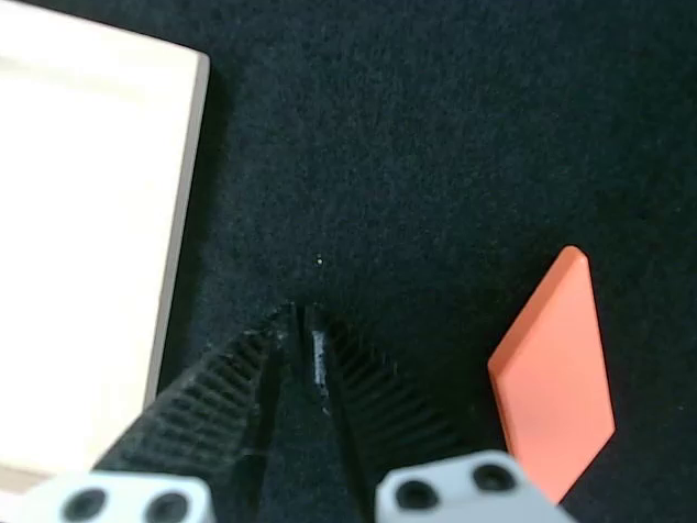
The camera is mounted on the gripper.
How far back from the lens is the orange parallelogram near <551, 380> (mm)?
115 millimetres
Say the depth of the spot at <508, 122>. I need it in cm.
11.0 centimetres
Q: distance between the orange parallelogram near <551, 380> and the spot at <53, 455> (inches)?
4.9 inches
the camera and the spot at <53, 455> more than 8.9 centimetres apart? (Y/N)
Y
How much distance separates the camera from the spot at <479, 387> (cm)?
12.6 centimetres
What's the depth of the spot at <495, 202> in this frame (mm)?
114 millimetres
